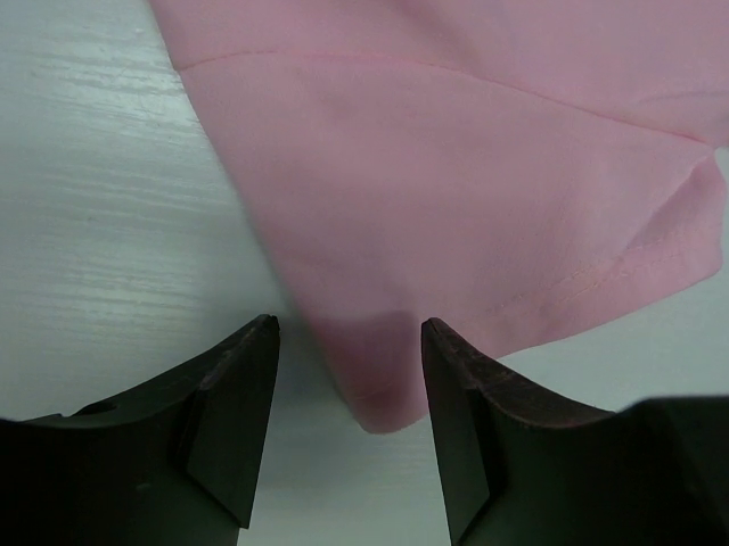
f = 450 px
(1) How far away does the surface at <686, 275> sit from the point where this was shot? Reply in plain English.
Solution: About 0.17 m.
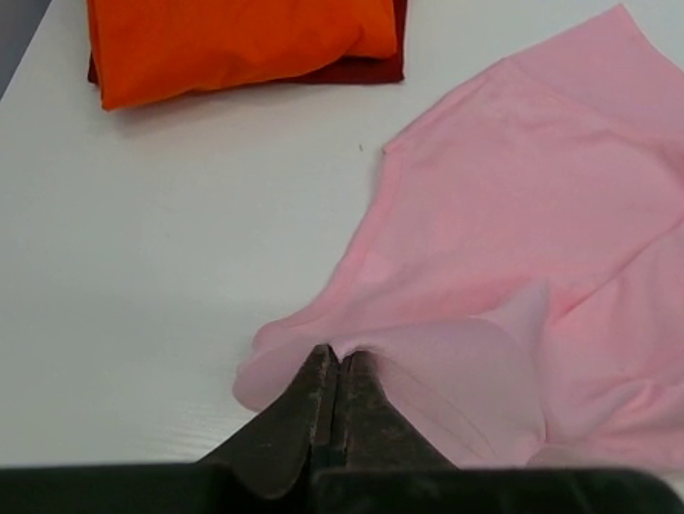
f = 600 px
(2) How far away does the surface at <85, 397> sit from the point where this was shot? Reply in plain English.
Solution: About 0.37 m.
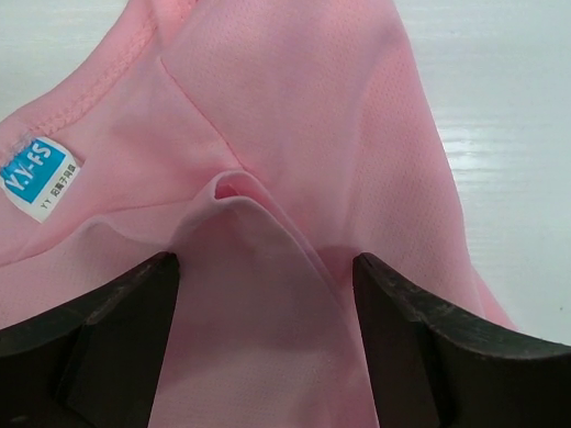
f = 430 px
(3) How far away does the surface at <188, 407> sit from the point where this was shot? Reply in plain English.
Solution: About 0.15 m.
